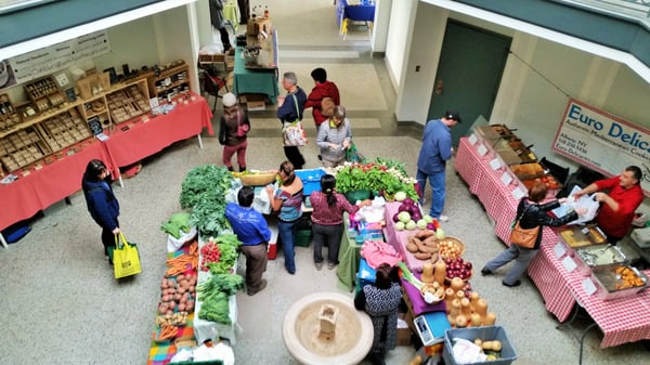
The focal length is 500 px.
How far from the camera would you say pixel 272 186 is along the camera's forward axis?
23.5ft

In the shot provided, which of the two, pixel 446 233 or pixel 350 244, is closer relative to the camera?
pixel 350 244

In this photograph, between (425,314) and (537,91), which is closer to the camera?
(425,314)

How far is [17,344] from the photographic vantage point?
6.22 meters

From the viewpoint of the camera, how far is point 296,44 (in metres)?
14.7

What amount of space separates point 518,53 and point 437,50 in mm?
1690

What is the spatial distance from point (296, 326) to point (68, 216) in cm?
491

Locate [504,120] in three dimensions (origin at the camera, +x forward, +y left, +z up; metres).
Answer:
(9.21, -3.30, 1.14)

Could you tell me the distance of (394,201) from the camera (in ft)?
23.1

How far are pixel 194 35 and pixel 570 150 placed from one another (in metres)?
7.52

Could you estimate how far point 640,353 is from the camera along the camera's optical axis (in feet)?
21.3

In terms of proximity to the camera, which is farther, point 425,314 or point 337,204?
point 337,204

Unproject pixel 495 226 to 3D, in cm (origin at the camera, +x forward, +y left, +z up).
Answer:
(805, -275, -71)

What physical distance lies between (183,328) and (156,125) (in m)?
4.38

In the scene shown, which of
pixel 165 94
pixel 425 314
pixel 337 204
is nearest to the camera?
pixel 425 314

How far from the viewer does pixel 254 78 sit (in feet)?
35.3

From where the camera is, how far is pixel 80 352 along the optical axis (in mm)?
6160

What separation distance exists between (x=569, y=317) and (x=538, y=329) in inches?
18.3

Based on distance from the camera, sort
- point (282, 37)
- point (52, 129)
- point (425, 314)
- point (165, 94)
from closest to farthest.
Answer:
point (425, 314), point (52, 129), point (165, 94), point (282, 37)

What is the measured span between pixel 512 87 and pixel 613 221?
10.2 ft

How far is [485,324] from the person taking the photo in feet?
18.4

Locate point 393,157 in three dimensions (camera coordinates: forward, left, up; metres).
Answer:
(9.85, -1.36, 0.49)

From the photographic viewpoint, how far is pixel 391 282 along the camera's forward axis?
5.23m
